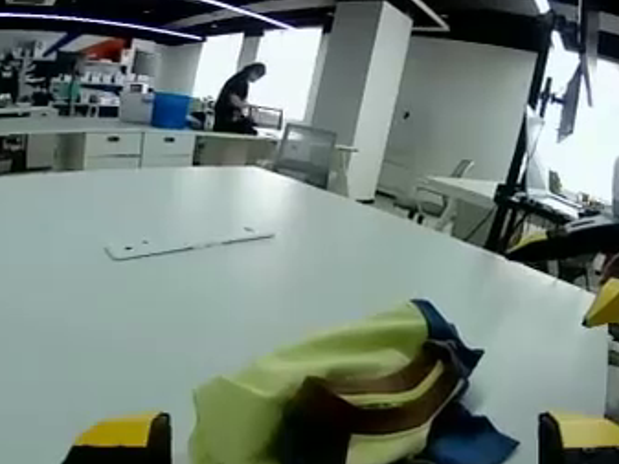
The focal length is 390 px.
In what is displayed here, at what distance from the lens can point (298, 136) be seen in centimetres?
318.4

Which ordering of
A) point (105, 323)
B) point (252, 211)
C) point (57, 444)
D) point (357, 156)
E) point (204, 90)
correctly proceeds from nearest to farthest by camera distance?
1. point (57, 444)
2. point (105, 323)
3. point (252, 211)
4. point (357, 156)
5. point (204, 90)

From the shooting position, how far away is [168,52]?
6.047m

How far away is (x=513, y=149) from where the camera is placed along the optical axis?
424.1 centimetres

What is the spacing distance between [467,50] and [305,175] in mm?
3086

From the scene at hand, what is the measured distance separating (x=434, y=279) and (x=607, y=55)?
15.271 ft

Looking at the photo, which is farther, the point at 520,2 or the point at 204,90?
the point at 204,90

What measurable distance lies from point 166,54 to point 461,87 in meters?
4.913

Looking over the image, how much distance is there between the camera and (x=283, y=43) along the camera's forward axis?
18.475 feet

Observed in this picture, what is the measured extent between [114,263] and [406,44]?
4.871 m

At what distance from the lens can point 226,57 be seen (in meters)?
6.085

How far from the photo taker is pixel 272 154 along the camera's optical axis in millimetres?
3276

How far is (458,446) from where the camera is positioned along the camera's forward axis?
0.237 meters

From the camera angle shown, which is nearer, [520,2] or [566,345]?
[566,345]

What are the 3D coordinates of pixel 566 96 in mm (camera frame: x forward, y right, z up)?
(1512, 1234, 696)

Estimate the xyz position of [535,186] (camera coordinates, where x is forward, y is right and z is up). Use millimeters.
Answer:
(984, 650, 143)

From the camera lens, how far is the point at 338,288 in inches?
20.52

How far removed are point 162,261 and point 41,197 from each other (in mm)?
418

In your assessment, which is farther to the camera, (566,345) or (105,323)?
(566,345)

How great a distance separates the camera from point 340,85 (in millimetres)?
4377

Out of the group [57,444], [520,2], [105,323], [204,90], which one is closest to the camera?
[57,444]

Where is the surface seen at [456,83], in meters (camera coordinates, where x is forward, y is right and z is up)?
(4.568, 1.876, 1.986)

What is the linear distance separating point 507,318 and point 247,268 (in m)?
0.387
